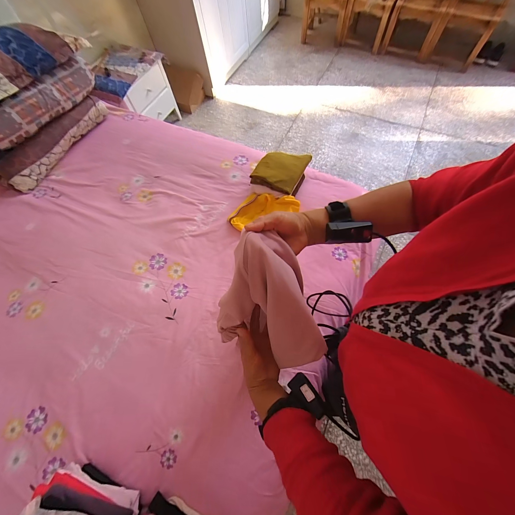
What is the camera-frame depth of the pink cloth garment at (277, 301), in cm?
37.4
